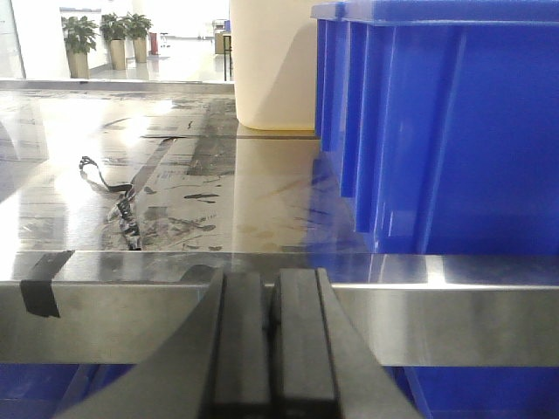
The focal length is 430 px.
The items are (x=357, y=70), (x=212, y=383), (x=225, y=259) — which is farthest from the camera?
(x=357, y=70)

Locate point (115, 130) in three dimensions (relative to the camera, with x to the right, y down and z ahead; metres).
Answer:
(-0.226, -0.094, 0.647)

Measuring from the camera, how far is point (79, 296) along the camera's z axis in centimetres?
24.5

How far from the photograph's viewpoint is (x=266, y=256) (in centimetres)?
27.2

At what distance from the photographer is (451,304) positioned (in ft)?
0.811

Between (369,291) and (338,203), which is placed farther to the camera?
(338,203)

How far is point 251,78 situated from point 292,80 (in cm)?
5.8

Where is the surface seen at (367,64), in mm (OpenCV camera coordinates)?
(62, -80, 266)

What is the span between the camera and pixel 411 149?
0.259 m

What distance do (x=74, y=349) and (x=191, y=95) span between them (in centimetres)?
77.7

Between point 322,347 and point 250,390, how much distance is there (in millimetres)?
17

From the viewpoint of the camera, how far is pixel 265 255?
27.3 centimetres

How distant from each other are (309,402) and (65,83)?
109.0cm

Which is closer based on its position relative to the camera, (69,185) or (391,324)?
(391,324)

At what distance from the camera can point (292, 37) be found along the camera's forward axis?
0.574 metres

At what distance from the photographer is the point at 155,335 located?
25.3 centimetres

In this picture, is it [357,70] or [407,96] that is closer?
[407,96]

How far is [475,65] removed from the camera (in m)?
0.236

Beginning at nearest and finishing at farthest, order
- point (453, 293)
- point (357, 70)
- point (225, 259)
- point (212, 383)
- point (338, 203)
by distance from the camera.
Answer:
point (212, 383) → point (453, 293) → point (225, 259) → point (357, 70) → point (338, 203)

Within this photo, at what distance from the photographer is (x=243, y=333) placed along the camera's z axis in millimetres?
89

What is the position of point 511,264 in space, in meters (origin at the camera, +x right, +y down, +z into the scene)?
(0.151, 0.044, 0.268)

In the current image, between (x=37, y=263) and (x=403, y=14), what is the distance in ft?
0.821

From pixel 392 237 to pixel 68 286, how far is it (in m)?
0.199
